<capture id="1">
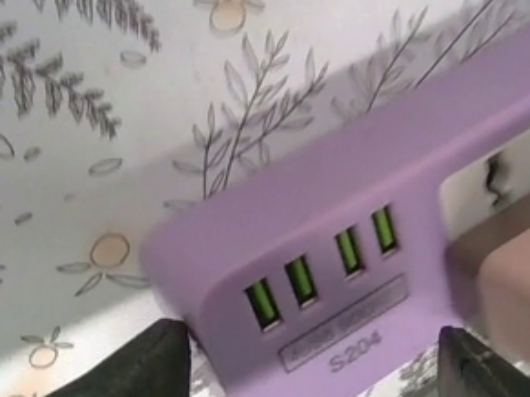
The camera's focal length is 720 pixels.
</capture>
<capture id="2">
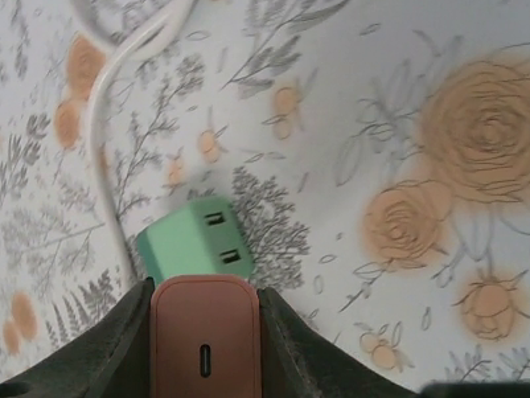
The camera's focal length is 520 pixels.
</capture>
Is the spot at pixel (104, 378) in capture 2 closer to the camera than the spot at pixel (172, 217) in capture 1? yes
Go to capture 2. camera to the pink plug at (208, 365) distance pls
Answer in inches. 4.6 inches
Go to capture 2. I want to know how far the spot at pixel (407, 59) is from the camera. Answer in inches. 7.1 inches
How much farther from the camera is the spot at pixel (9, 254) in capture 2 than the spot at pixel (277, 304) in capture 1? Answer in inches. 9.8 inches
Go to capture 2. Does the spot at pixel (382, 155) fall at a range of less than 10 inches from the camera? yes
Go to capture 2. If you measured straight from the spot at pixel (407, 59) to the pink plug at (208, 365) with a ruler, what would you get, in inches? 4.8 inches
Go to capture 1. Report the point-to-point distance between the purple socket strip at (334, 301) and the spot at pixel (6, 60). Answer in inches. 3.2 inches
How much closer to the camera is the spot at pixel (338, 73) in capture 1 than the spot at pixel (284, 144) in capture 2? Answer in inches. 1.7 inches
